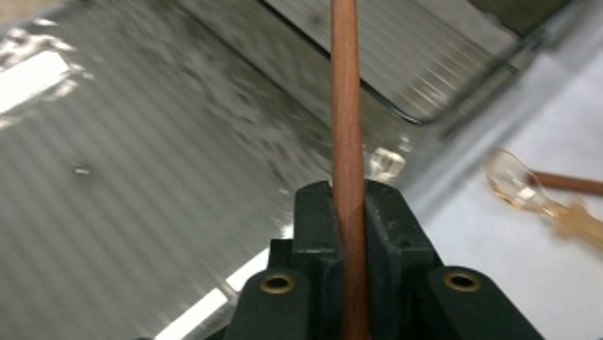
- Tell me how far into the scene the spot at pixel <561, 164> sits, measured from the camera. In mm, please. Just the number.
= 251
- the depth at the spot at pixel <35, 59> in mm? Just the number.
= 273
- distance from camera to the spot at pixel <16, 243> in mm? Just the number.
= 210
- is the spot at pixel <528, 156> more distant from the lens than the spot at pixel <30, 321>
(yes/no)
= Yes.
- I'm trying to tell which is farther from the camera, the spot at pixel <172, 78> or the spot at pixel <561, 228>.
= spot at pixel <172, 78>
- How far are the spot at pixel <30, 321> and the spot at pixel <172, 78> from each other in mm? Just the number.
= 152
- Find the real distance, not the image one, between the spot at pixel <35, 59> and the spot at pixel <528, 156>. In mm, please. Just the number.
= 313
